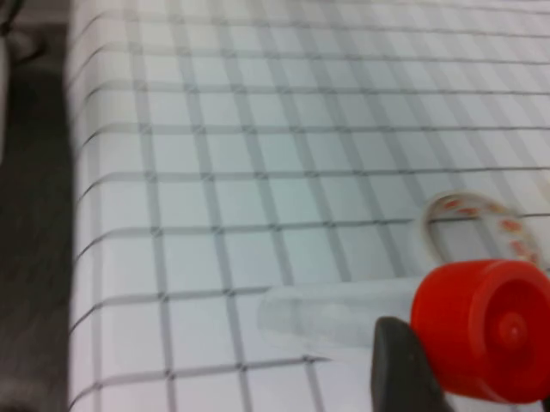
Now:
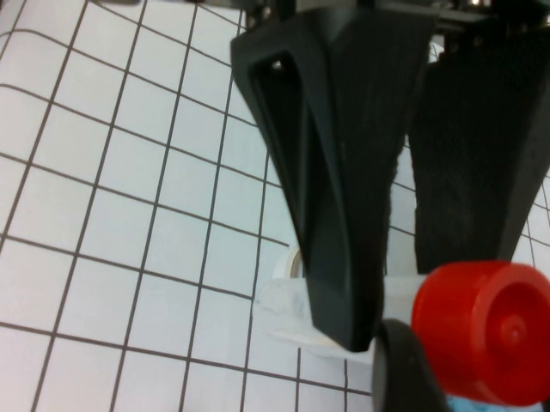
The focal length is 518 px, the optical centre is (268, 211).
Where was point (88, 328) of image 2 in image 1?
[256, 351]
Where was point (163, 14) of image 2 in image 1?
[203, 58]
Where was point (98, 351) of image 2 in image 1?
[274, 369]
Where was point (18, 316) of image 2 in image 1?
[192, 360]
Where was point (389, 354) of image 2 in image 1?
on the gripper
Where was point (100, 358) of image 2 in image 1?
[278, 375]
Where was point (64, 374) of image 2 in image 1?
[253, 400]
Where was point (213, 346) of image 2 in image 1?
hidden
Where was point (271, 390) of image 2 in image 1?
hidden
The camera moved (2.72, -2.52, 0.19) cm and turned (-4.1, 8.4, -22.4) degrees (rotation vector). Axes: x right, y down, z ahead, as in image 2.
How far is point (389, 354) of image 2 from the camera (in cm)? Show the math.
Match in image 1: it moves with the camera, so can't triangulate
Estimated depth ≈ 9.3 cm
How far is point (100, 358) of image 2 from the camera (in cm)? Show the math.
Match in image 1: (278, 375)
Lens distortion: small
Corrected for the turn = (278, 375) rotated by (4.1, -8.4, 22.4) degrees = (148, 315)
Parallax in x = 148 − 100 = 48 px
Pixels from centre = 148 − 268 = -120 px
Depth = (focal length × move right − pixels from centre × move ahead) / parallax = (518 × 2.72 − (-120) × 0.19) / 48 = (1408.96 − (-22.8)) / 48 = 1431.76 / 48 = 29.8 cm
